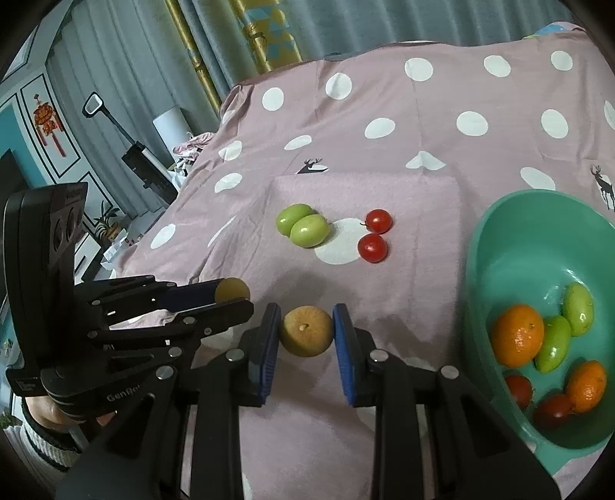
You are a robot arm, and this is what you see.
Under the convention that brightness falls off with distance from the lens in a depth image, which object shows up more dimly, the green apple at (x=310, y=231) or the tan round fruit at (x=306, y=335)? -> the green apple
Suppose you skip the tan round fruit at (x=306, y=335) except when it is farther from the camera than the green apple at (x=310, y=231). Do you skip the tan round fruit at (x=306, y=335)? -> yes
